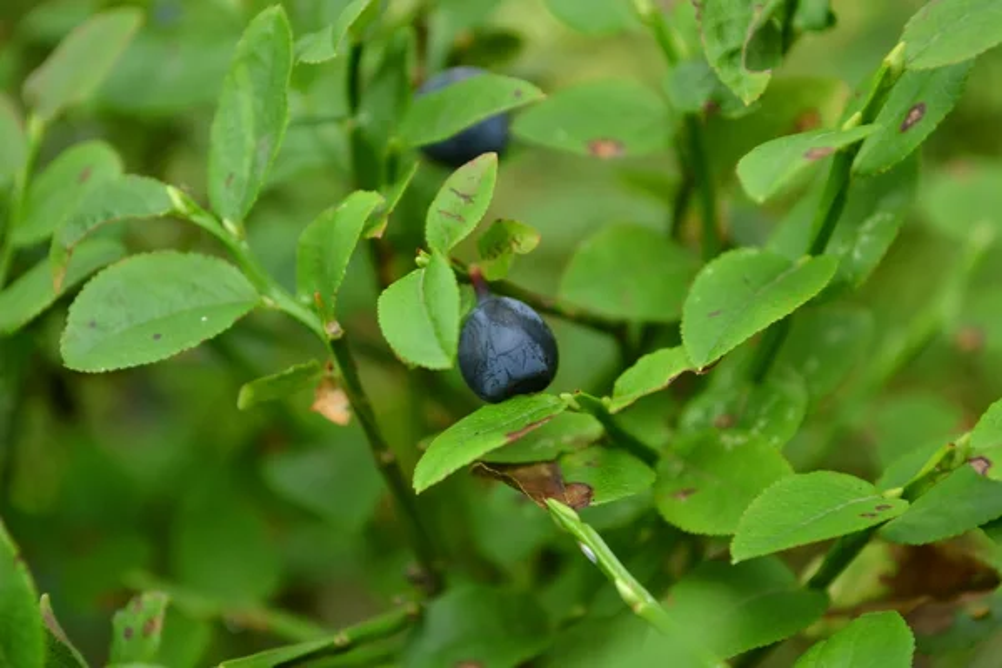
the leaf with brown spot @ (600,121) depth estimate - 0.171 metres.
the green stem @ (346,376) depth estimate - 0.146 metres.
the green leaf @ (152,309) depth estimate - 0.147 metres.
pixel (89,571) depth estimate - 0.207 metres.
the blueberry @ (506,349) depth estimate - 0.138 metres.
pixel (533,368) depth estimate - 0.140 metres.
